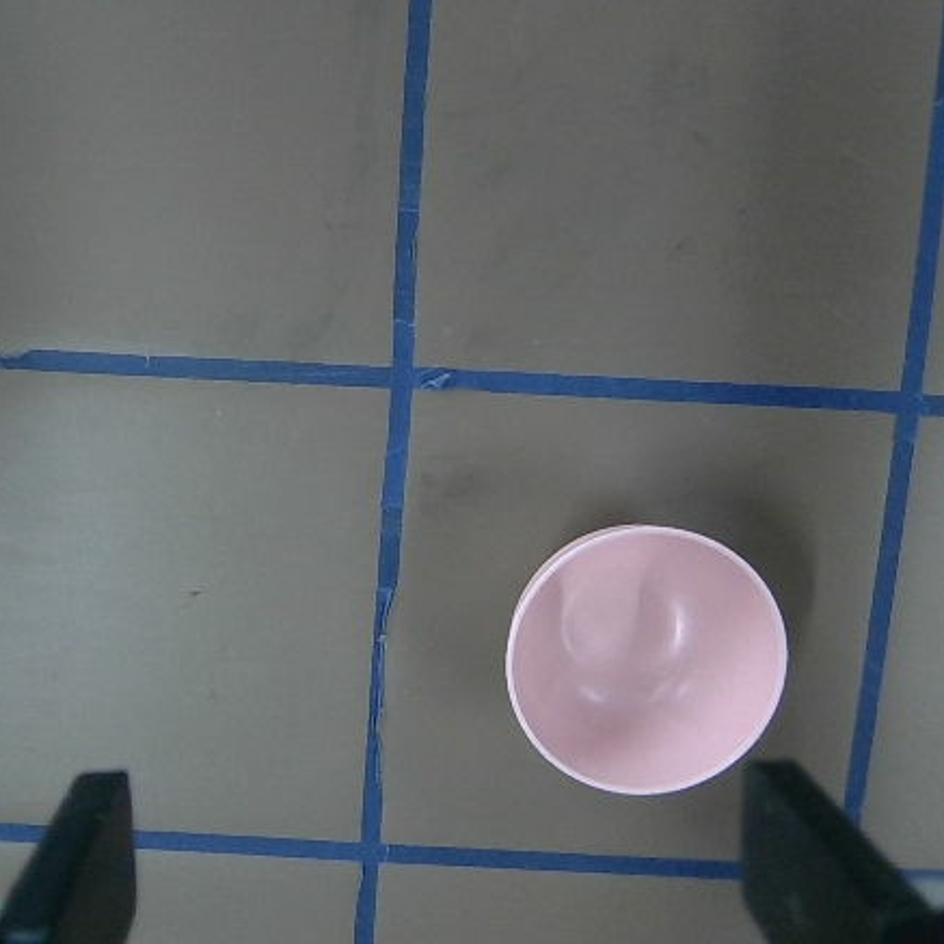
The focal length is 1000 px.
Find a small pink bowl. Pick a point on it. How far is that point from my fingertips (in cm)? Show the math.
Where the fingertips would meet: pixel (431, 789), depth ~ 16.0 cm
Small pink bowl: pixel (646, 653), depth ~ 47.9 cm
Ahead = object depth - fingertip depth = 47.9 - 16.0 = 31.9 cm
Right of the fingertips ~ 12.7 cm
Down from the fingertips ~ 5.0 cm
Distance = sqrt(ahead**2 + right**2 + down**2) = sqrt(31.9**2 + 12.7**2 + 5.0**2) = 34.7 cm
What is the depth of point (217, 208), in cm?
45.4
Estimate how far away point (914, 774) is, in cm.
49.0
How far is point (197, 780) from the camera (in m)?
0.494
